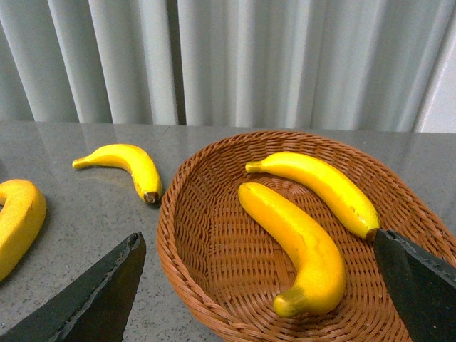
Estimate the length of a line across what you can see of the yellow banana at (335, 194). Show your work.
Physical size: about 16.3 cm
Edge pixels: (268, 156), (379, 220)
Size in the image = sqrt((379 - 268)^2 + (220 - 156)^2) = 128 px
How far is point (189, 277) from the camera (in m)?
0.19
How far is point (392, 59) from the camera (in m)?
0.57
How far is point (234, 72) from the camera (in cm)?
59.7
